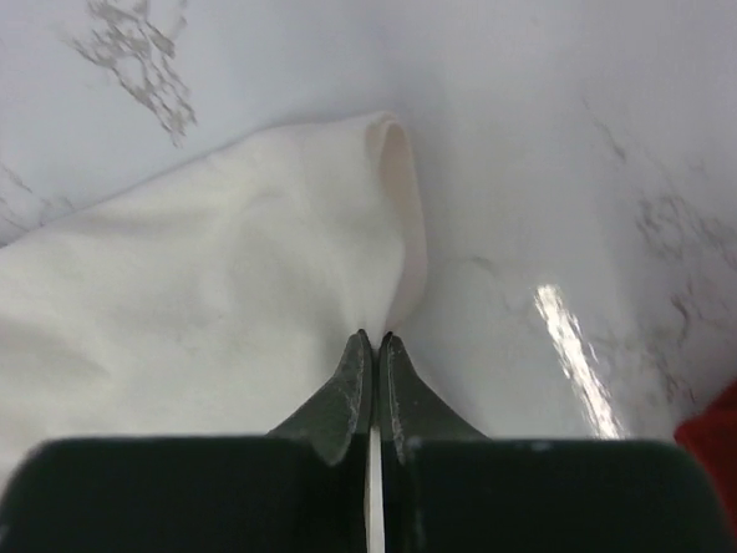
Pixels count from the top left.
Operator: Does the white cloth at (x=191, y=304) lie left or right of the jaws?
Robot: left
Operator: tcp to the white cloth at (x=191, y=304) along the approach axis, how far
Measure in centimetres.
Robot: 1.6 cm
